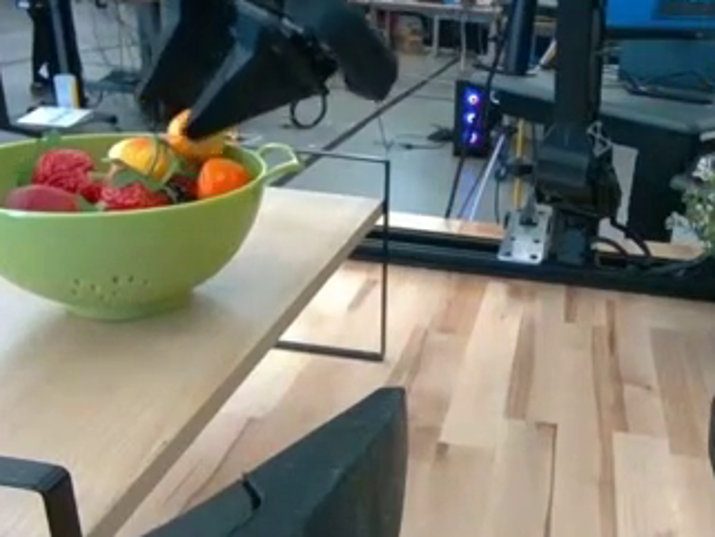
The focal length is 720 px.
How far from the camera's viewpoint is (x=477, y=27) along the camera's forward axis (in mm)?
4482

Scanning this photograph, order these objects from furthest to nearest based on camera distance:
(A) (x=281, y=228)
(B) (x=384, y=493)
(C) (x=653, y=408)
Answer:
1. (C) (x=653, y=408)
2. (A) (x=281, y=228)
3. (B) (x=384, y=493)

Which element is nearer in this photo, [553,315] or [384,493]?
[384,493]

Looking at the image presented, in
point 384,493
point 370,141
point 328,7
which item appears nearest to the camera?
point 384,493

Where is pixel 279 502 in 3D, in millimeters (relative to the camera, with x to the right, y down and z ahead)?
(-7, 23, 71)

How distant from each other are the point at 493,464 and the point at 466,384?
0.100 m

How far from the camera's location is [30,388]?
0.337 metres

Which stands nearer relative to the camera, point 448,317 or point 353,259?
point 448,317

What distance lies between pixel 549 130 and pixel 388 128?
3.220 metres

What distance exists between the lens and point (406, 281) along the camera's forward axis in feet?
2.528

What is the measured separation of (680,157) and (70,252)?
2.749 ft

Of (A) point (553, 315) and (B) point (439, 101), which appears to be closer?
(A) point (553, 315)

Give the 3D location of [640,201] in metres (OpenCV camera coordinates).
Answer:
(0.414, -0.099, 1.005)

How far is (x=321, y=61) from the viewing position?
39.1 cm

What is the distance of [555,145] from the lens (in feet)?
2.417

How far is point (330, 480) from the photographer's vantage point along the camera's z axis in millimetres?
76

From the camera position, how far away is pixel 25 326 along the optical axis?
1.268ft

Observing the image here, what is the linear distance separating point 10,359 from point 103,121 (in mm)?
3573

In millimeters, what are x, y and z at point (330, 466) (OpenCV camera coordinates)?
(-3, 21, 79)

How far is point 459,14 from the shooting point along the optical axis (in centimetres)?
409.7

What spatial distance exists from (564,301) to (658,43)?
0.683 meters

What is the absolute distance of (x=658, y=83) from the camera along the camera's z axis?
118.7cm

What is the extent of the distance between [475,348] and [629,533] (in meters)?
0.240
